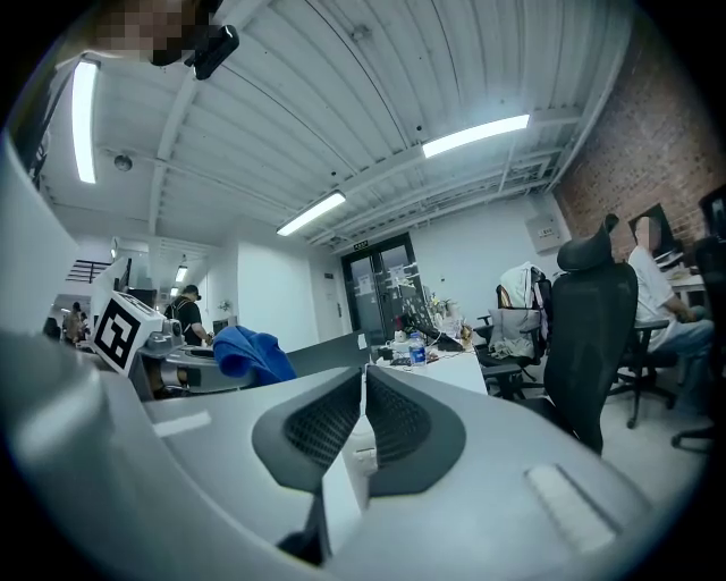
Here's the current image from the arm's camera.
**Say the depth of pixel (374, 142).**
165.4 cm

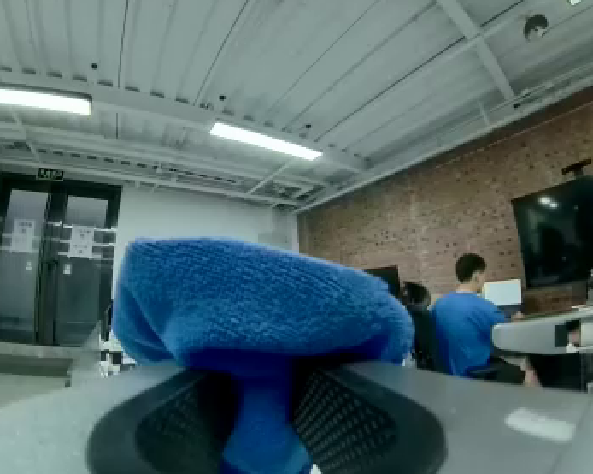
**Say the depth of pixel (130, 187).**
340.3 cm

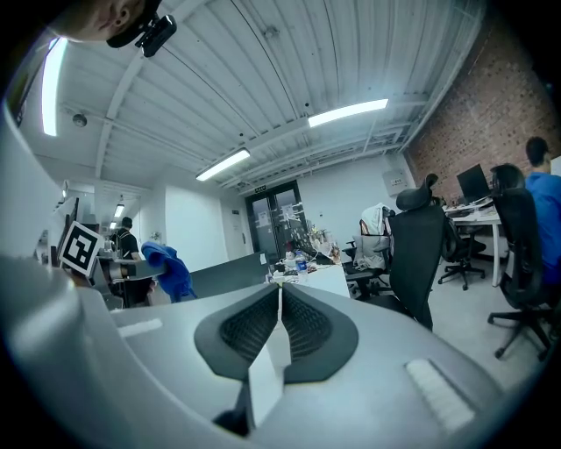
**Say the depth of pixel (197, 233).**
252.4 cm

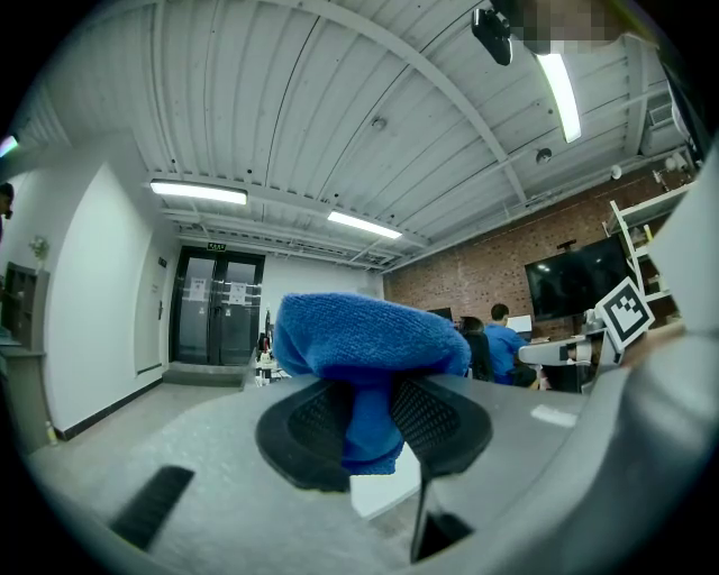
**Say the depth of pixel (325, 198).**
230.5 cm

